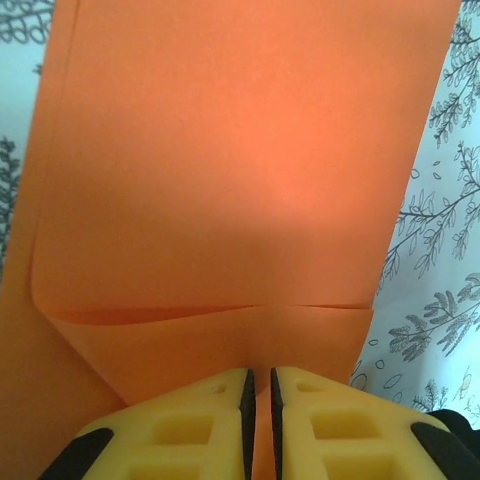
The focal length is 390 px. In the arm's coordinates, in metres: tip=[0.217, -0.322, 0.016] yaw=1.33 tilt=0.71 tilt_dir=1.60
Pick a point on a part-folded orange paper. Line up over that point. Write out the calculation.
Part-folded orange paper: at (223, 145)
Going straight down, the gripper lands at: (254, 377)
Error right in the picture ~ -0.007 m
Error up in the picture ~ 0.056 m
Picture right, in the arm's axes = (cos(yaw), sin(yaw)) = (cos(1.33), sin(1.33)) = (0.238, 0.971)
Picture up, in the arm's axes = (-sin(yaw), cos(yaw)) = (-0.971, 0.238)
Move = error right * picture right + error up * picture up = -0.007 * (0.238, 0.971) + 0.056 * (-0.971, 0.238) = (-0.056, 0.007) m
New position = tip + move = (0.217, -0.322) + (-0.056, 0.007) = (0.161, -0.315) m
Length of the move = sqrt((-0.056)**2 + 0.007**2) = 0.056 m
Lined up already (within 0.02 m)? 0.056 >= 0.02, so no
